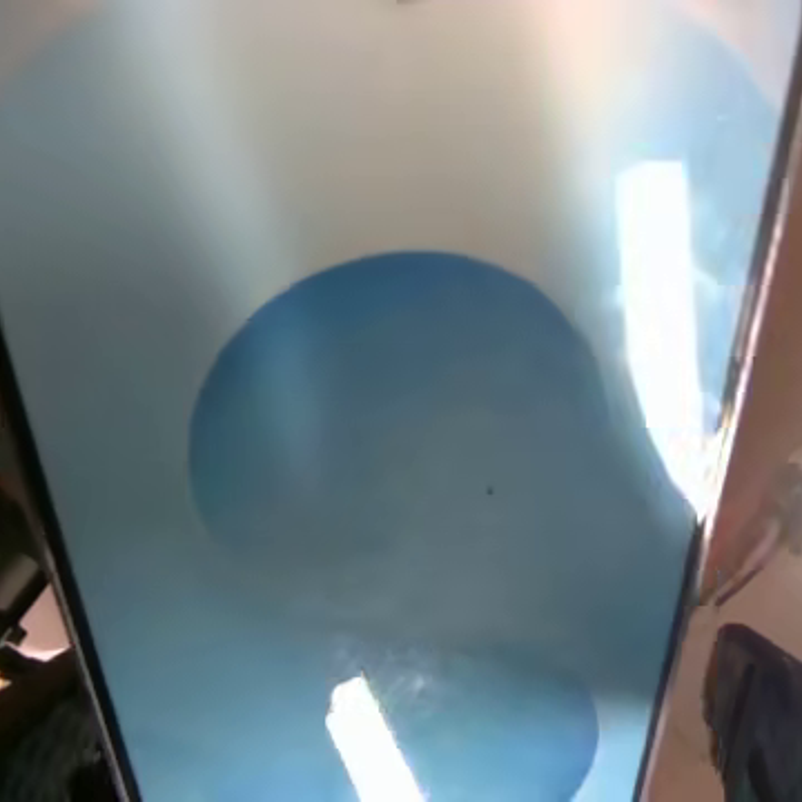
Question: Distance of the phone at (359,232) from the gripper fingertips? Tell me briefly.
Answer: Straight-line range from the fingertips to the phone at (359,232): 5.9cm.

